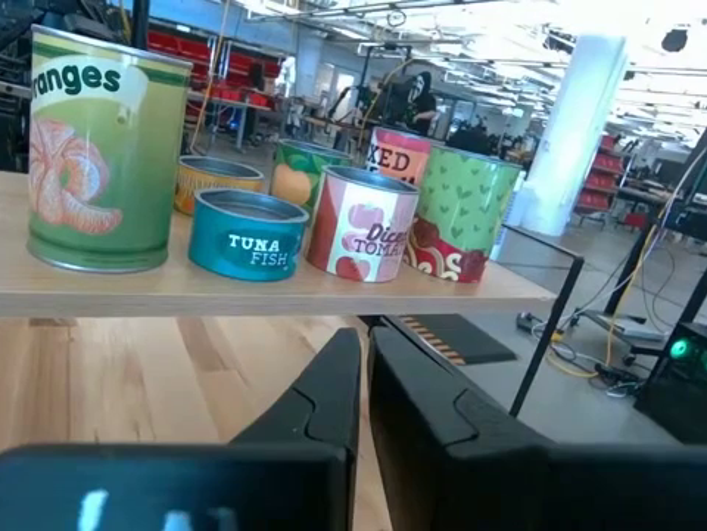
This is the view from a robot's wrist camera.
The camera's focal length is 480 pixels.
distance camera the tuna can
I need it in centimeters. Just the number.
26.2
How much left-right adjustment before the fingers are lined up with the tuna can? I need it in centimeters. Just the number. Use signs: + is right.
-4.8
